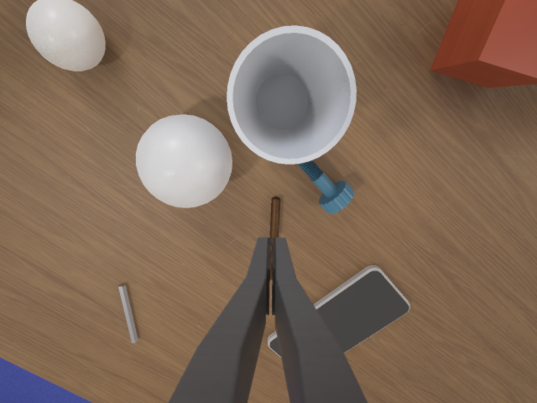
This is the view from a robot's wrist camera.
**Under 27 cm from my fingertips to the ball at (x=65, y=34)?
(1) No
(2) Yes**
2

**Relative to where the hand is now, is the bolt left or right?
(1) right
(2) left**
1

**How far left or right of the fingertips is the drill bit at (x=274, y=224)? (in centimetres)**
0.2 cm to the right

